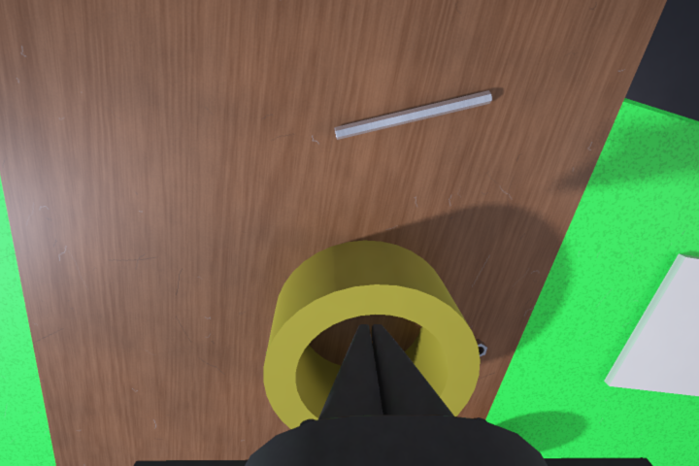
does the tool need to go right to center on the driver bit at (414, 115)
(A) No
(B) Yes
(B)
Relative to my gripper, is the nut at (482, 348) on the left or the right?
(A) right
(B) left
(A)
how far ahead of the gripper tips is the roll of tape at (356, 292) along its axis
2.7 cm.
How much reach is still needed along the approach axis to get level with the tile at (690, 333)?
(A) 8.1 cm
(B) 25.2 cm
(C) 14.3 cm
(A)
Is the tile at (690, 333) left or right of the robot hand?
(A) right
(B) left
(A)
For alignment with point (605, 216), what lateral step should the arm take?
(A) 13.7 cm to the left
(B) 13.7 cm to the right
(B)
